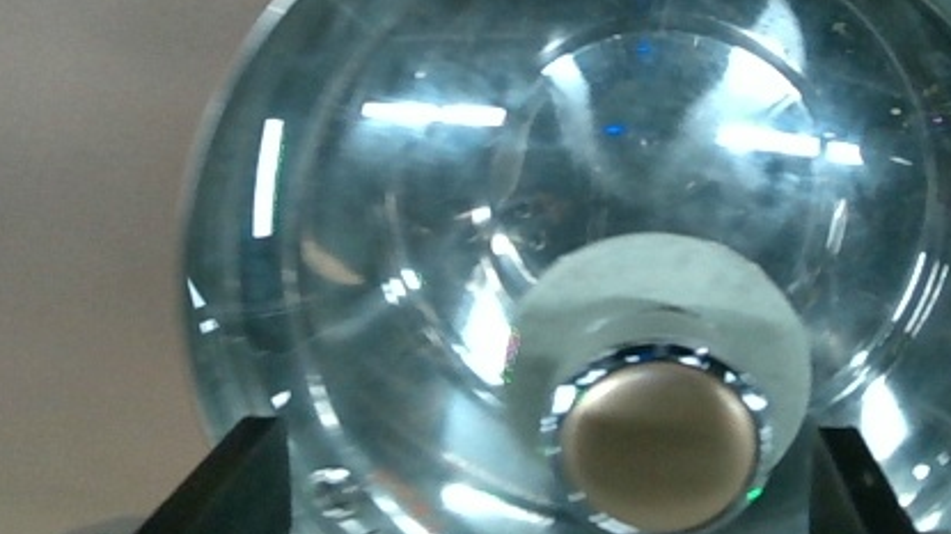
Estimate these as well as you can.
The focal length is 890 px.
(1) How far the fingers are from the beige knob? Tell me briefly.
Solution: Estimated at 2.1 cm.
(2) how much left or right till im lined up with the lid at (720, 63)
Tell me briefly.
Solution: My estimate is 4.8 cm to the right.
(3) Would moving the gripper 30 cm in its pointing direction leave it still before the lid?
Solution: nope
